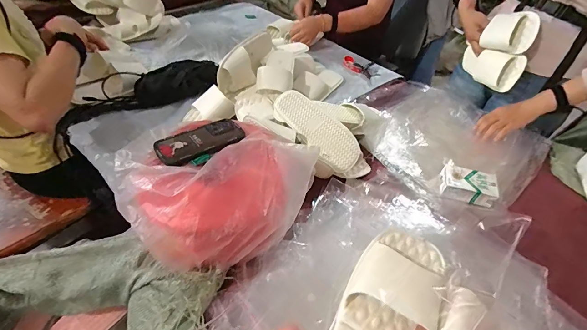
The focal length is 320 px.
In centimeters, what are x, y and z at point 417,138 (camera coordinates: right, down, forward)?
(30.8, -6.5, 78.4)

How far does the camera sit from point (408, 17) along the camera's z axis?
64.80 inches

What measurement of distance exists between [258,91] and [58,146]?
21.09 inches

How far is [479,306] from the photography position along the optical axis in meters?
0.40

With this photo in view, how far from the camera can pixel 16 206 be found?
93.5 centimetres

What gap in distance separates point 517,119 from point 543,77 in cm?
14.3

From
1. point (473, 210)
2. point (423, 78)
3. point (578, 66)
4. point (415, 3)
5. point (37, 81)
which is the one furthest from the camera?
point (423, 78)

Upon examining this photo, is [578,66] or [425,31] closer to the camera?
[578,66]

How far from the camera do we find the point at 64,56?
2.124 feet

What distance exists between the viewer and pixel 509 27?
0.84m

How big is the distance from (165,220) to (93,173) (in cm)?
55.9

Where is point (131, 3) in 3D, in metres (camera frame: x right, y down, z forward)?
(-0.565, -0.563, 1.108)

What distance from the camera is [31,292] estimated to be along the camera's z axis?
56.6cm

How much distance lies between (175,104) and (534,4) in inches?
39.17

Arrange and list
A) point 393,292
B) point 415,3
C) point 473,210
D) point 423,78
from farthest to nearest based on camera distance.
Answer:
point 423,78 > point 415,3 > point 473,210 > point 393,292

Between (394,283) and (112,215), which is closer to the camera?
(394,283)

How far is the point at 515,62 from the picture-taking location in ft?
2.74

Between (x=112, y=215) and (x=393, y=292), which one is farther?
(x=112, y=215)

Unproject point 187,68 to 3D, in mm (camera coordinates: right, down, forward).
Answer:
(-309, -279, 920)

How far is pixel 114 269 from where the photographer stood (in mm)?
563

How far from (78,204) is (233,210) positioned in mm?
694

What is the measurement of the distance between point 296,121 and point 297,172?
22.3cm

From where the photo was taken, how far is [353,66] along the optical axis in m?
1.16
